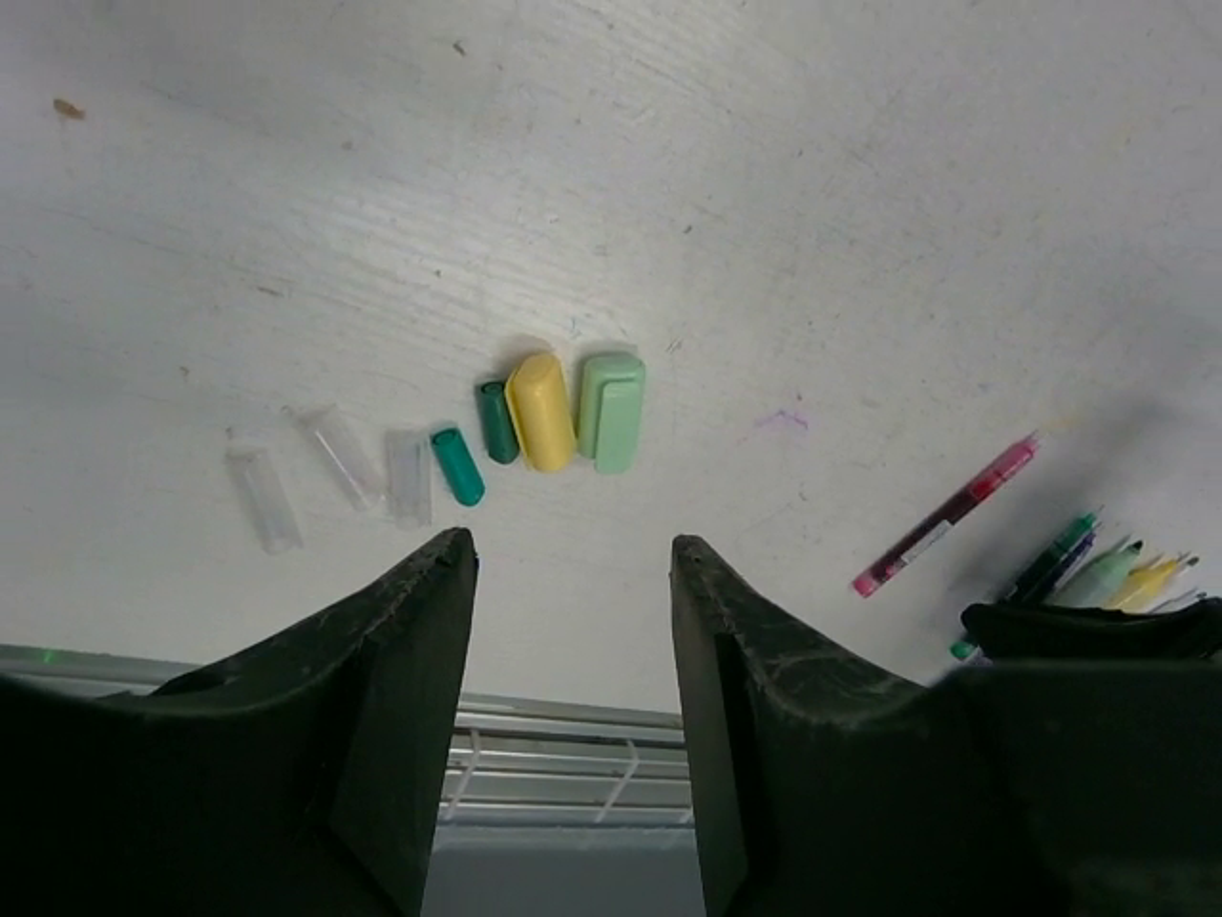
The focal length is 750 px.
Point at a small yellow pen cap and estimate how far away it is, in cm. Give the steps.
Pixel: (537, 396)
Opposite edges: (529, 358), (551, 470)
Span in the image = sqrt((551 - 529)^2 + (470 - 358)^2) = 114 px
Real span: about 4.2 cm
Distance from the camera = focal length * real span / span in the image = 750 * 4.2 / 114 = 27.6 cm
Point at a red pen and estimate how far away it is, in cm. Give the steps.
Pixel: (1020, 453)
Opposite edges: (857, 593), (1037, 439)
Span in the image = sqrt((1037 - 857)^2 + (593 - 439)^2) = 237 px
Real span: about 12.0 cm
Distance from the camera = focal length * real span / span in the image = 750 * 12.0 / 237 = 38.0 cm
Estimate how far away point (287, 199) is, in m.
0.23
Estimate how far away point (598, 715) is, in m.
0.42
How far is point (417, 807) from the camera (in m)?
0.11
